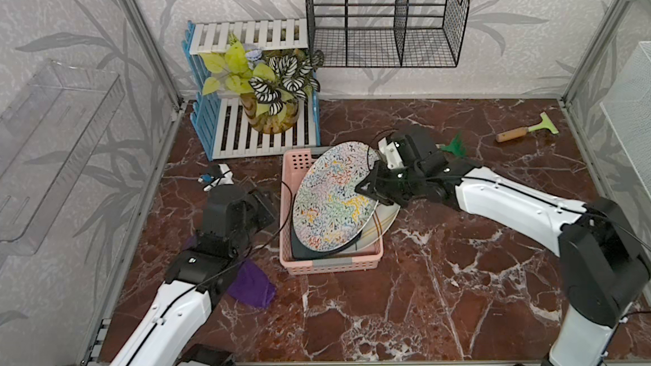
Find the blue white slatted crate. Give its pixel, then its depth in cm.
(220, 129), 113.8 cm
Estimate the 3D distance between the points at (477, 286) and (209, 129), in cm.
76.2
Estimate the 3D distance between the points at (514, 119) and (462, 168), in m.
0.604
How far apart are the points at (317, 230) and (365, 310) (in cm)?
18.8
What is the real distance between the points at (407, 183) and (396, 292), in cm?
27.4
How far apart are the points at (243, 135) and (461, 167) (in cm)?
66.3
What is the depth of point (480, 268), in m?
0.909
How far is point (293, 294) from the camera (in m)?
0.870
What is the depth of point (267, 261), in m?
0.917
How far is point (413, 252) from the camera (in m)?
0.927
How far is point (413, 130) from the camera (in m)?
0.718
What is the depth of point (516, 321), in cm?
83.8
